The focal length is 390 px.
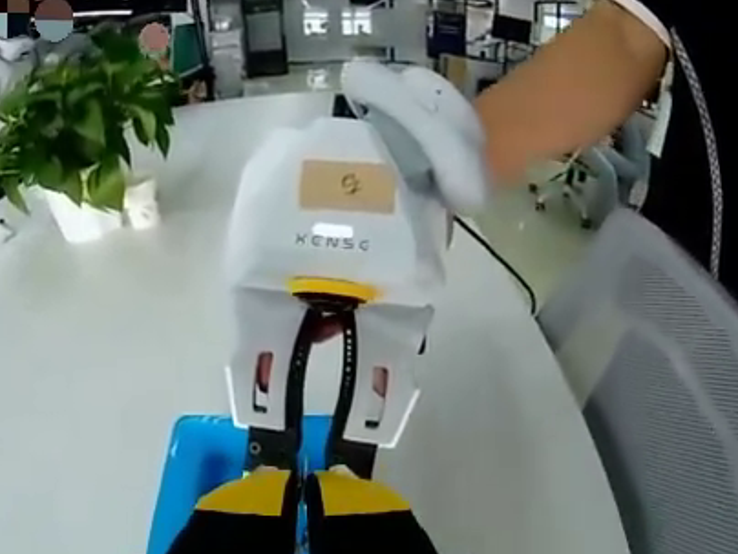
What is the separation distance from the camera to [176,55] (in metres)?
1.255

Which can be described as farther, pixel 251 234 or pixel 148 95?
pixel 148 95

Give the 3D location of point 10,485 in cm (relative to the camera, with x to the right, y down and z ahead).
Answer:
(-29.9, 18.0, 18.4)

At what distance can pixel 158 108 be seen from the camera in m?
0.447

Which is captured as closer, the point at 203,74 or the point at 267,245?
the point at 267,245

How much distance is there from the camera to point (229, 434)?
23.5cm

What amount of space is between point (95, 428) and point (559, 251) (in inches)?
83.25

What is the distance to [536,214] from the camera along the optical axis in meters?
2.262

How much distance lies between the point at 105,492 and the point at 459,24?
5.605 metres

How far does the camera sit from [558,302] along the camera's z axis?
1.287 ft

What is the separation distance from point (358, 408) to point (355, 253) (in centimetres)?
8.3

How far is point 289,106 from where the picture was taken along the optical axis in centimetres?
126.4

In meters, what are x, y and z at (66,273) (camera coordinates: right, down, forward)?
(-0.436, -0.012, 0.437)

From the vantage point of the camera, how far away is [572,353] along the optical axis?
37.1 cm

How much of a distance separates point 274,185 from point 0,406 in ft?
1.336

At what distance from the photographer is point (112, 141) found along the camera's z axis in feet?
1.391

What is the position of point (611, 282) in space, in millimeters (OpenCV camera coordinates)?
(252, 2, 342)

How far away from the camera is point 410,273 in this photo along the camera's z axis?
105 millimetres

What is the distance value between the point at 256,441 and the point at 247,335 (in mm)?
47

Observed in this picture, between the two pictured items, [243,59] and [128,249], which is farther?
[243,59]

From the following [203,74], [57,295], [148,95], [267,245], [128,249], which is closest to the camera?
[267,245]

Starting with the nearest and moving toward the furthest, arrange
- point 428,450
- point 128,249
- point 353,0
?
point 428,450
point 128,249
point 353,0

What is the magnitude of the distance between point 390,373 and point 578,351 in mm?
302
